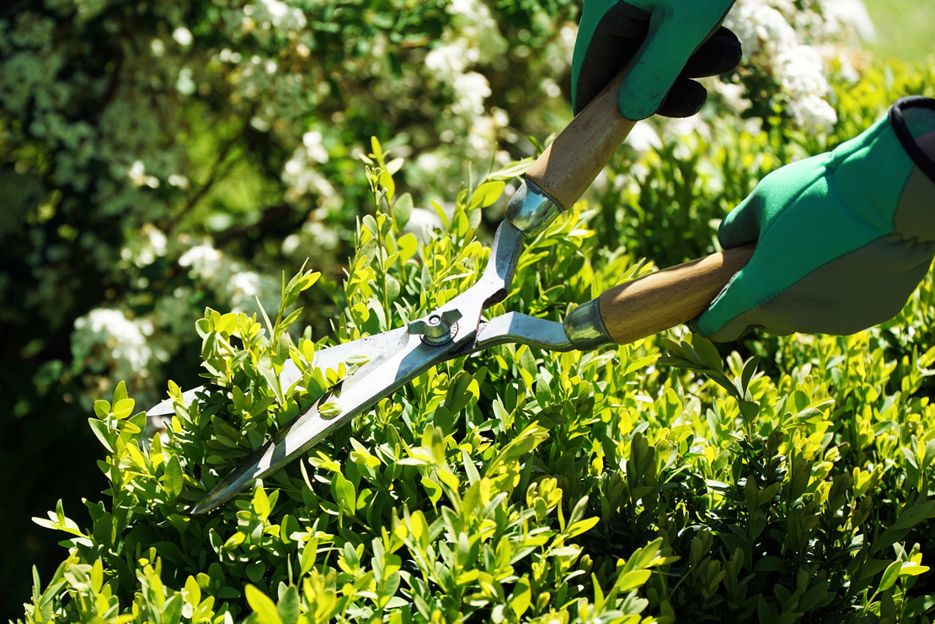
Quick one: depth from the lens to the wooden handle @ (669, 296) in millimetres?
Its depth is about 619 mm.
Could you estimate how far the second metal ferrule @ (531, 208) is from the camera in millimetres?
655 mm.
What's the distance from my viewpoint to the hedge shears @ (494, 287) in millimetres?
About 662 mm from the camera.
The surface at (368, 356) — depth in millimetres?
The camera is 645 mm from the surface at (368, 356).
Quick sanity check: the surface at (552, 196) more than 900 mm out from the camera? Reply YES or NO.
NO
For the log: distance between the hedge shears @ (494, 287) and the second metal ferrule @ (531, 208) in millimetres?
Best guess: 61 mm.
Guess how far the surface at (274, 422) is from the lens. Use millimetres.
Looks like 637 mm.
